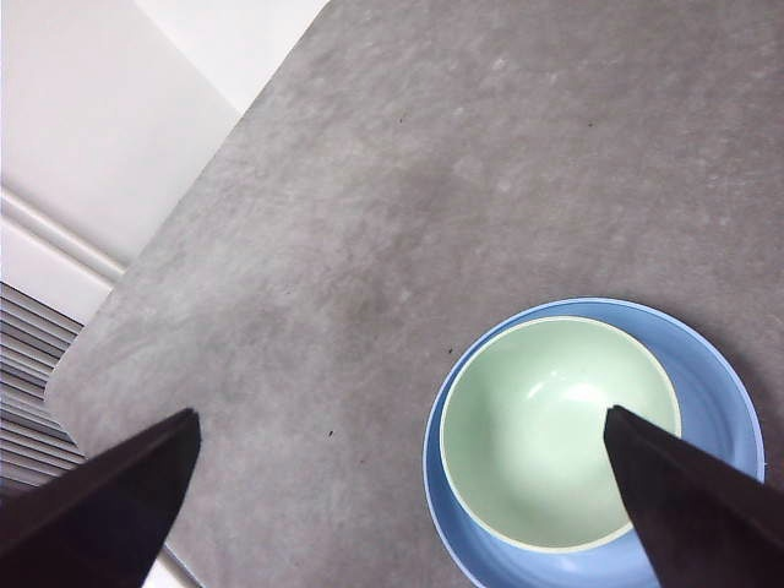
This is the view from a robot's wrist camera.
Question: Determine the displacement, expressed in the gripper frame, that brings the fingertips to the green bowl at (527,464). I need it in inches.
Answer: 3.2 right; 6.5 down; 7.6 forward

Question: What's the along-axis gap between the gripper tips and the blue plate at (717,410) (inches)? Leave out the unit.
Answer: 6.7

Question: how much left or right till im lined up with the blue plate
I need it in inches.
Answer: 7.1 right

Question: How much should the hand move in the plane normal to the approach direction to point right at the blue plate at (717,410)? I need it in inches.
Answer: 7.1 right; 4.2 down

